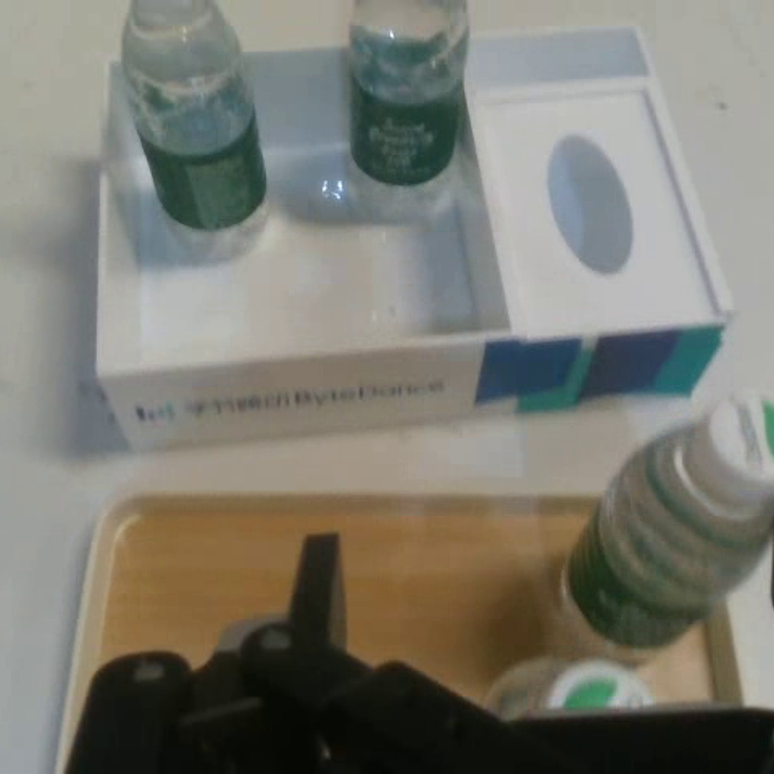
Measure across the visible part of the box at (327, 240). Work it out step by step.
Actual size: about 30.1 cm
Endpoints: (99, 259), (699, 210)
Apparent size = sqrt((699 - 99)^2 + (259 - 210)^2) = 602 px
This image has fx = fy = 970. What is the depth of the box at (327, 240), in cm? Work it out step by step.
Depth = focal length * actual size / apparent size = 970 * 30.1 / 602 = 48.5 cm
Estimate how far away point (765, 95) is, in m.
0.646
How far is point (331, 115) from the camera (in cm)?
59.3
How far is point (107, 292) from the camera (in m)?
0.470
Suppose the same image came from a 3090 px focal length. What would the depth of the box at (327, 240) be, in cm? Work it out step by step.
Depth = focal length * actual size / apparent size = 3090 * 30.1 / 602 = 154.5 cm
